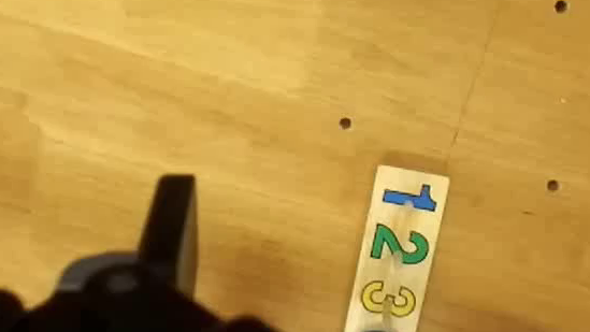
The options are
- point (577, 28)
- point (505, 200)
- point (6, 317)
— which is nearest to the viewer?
point (6, 317)

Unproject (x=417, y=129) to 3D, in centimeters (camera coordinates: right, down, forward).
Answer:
(9.0, -2.7, 58.3)

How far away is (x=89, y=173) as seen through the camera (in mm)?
616

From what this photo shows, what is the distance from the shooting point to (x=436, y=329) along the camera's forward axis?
0.62 metres

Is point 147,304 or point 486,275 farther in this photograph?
point 486,275

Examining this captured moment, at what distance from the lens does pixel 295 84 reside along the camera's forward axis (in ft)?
1.91

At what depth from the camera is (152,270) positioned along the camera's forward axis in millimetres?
120

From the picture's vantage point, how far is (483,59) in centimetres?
56.5

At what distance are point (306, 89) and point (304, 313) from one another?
0.18m

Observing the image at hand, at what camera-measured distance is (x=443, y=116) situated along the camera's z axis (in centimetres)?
57.9

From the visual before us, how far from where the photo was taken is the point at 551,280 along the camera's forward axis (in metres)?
0.60

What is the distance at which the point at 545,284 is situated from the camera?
1.985 ft

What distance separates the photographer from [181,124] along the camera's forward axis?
59.9cm

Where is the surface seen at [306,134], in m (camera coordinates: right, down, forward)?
(0.009, -0.024, 0.592)

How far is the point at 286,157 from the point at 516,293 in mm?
202

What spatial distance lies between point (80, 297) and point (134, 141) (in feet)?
1.65

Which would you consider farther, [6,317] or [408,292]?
[408,292]

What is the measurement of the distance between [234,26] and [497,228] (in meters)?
0.25

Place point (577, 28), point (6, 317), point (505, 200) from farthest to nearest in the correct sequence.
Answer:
point (505, 200), point (577, 28), point (6, 317)

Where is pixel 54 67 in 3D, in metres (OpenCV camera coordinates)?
(-0.185, -0.076, 0.597)

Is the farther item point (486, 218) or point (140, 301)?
point (486, 218)

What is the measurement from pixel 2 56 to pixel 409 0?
1.025 ft

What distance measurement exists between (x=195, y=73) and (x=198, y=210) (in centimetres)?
10.7
